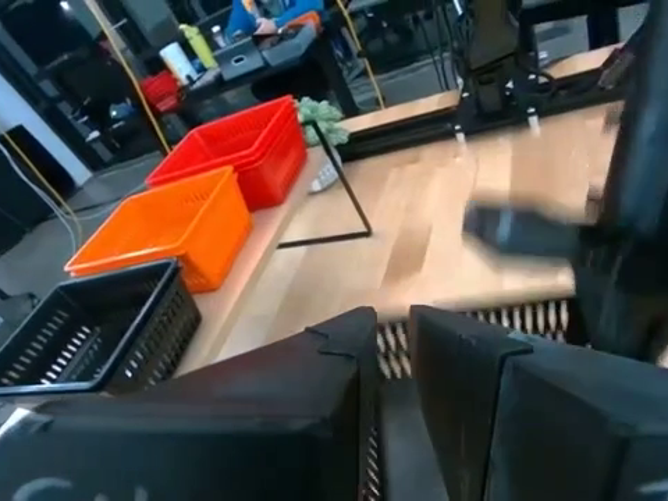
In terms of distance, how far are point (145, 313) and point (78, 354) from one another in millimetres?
136

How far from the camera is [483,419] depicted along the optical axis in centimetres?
6.7

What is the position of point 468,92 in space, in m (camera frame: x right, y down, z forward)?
(0.251, -0.295, 0.835)

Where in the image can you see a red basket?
(240,145)

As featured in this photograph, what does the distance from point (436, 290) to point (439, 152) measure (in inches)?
13.74

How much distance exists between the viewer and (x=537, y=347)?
6.6 cm

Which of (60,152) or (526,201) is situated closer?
(526,201)

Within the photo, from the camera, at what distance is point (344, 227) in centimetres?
74.7

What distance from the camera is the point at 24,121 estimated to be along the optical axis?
3587 millimetres

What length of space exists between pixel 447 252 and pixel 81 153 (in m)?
3.928

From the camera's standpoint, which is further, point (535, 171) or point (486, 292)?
point (535, 171)

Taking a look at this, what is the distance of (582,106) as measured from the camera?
0.705m

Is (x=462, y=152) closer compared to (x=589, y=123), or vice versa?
(x=589, y=123)

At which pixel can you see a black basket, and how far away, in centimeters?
[86,334], 43.0 centimeters

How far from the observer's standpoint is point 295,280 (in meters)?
0.692

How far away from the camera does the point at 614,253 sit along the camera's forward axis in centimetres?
20.6

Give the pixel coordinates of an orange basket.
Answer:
[164, 230]

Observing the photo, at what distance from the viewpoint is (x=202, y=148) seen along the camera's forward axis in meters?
0.609

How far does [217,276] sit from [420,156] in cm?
51.8

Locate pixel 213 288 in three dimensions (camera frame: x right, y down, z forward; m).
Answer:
(-0.114, 0.036, 0.430)
